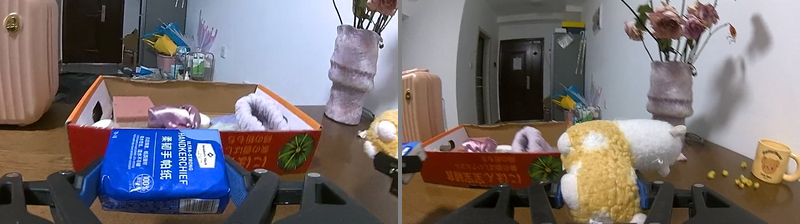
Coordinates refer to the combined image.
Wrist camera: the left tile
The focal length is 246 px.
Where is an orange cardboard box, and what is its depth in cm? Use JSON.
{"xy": [257, 148], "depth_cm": 27.9}
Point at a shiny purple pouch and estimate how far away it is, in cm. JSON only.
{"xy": [174, 115], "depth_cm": 32.0}
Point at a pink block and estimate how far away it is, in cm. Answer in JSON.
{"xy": [131, 108], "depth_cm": 42.0}
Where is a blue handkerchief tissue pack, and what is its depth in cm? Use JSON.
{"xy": [164, 168], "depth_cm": 12.6}
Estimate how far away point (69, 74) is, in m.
1.188
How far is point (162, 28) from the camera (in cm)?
259.7
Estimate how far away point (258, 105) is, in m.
0.331
